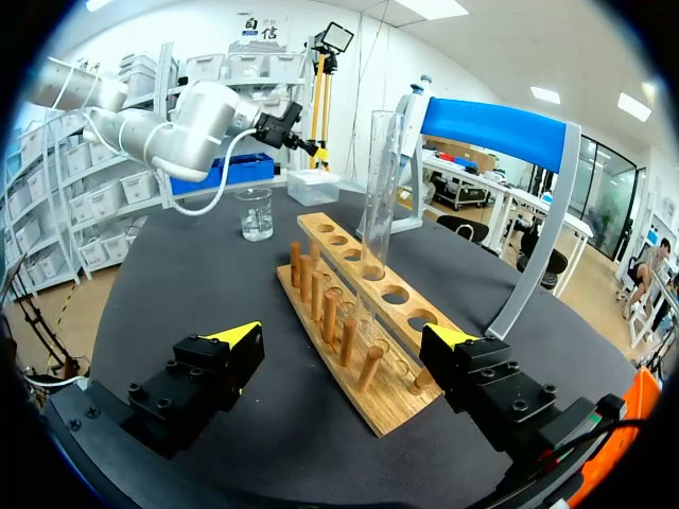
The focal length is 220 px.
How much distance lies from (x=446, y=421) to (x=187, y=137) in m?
0.50

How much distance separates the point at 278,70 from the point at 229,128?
1478 millimetres

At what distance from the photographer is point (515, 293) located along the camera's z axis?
0.19m

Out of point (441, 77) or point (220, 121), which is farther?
point (441, 77)

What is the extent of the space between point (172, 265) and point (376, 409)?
366 mm

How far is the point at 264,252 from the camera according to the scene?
35.5 centimetres

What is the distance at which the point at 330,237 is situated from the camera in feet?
0.77

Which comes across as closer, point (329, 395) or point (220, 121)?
point (329, 395)

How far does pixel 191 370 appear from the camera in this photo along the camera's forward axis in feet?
0.17

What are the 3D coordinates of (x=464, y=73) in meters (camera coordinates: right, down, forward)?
(2.227, -3.223, 2.742)

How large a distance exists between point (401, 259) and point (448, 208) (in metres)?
3.14

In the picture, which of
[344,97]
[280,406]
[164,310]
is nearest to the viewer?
[280,406]

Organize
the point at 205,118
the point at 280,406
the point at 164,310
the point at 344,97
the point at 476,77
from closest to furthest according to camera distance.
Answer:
1. the point at 280,406
2. the point at 164,310
3. the point at 205,118
4. the point at 344,97
5. the point at 476,77

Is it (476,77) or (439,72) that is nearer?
(439,72)

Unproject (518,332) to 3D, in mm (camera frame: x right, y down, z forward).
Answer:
(236, 115, 218)

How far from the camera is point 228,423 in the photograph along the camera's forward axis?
12.5 centimetres

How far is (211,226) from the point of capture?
42.8cm

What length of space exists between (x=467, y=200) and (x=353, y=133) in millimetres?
2000

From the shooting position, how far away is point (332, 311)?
180 millimetres

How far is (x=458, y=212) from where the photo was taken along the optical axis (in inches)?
116.36

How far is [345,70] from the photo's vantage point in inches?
77.05

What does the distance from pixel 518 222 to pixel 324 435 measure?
3.39 m

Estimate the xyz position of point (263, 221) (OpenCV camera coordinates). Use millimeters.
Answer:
(-141, -46, 373)
